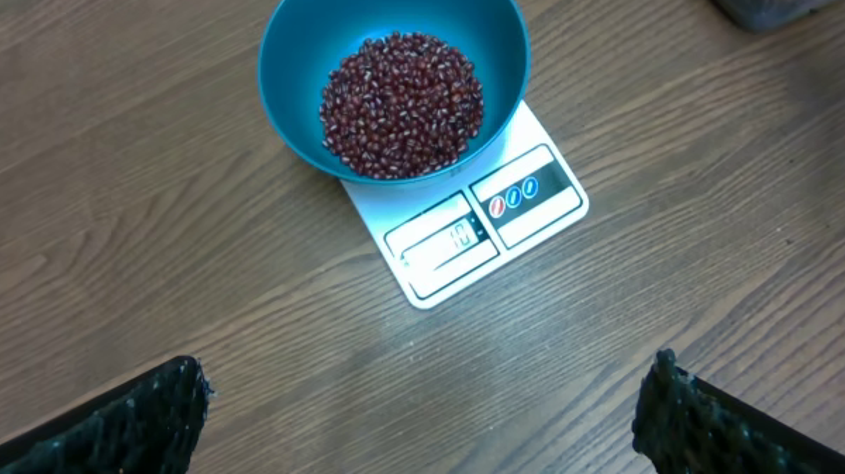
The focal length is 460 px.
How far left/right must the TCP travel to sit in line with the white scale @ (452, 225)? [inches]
right by 0.7 in

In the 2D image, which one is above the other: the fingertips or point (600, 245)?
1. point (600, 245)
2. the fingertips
1. point (600, 245)

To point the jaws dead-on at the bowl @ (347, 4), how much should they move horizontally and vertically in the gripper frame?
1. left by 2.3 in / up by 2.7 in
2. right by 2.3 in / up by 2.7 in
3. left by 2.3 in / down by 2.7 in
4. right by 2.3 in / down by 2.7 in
1. left by 2.3 in / up by 2.7 in

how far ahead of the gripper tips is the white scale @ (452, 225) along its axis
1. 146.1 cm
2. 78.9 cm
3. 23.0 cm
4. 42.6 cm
3. 23.0 cm

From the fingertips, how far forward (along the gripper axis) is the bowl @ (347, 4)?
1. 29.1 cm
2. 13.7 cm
1. 29.1 cm

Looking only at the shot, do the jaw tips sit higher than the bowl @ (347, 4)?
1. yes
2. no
2. no

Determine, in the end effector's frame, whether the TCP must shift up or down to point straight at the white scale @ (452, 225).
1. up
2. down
2. down

